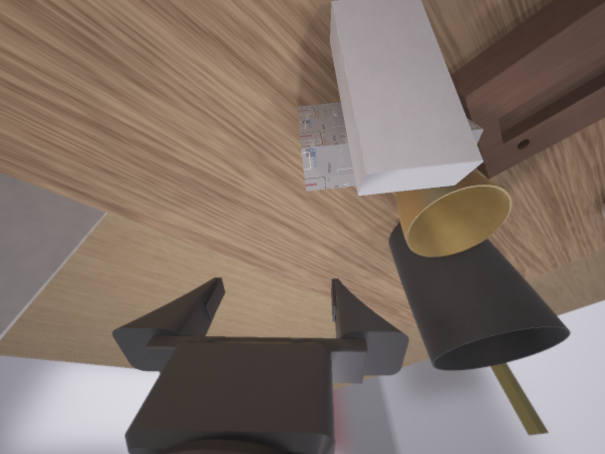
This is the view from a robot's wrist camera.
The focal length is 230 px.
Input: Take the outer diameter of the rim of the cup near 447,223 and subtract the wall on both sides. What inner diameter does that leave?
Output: 9.1 centimetres
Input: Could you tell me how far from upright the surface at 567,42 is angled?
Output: 90 degrees
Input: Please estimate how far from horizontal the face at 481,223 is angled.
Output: 83 degrees
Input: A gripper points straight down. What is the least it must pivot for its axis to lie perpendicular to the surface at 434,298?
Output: 89 degrees
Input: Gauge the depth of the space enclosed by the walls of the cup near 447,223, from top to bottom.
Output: 8.2 centimetres
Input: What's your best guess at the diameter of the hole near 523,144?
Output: 1.0 centimetres
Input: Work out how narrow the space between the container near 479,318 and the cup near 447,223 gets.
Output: 1.0 centimetres
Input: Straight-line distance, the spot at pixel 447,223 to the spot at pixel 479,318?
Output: 10.4 centimetres
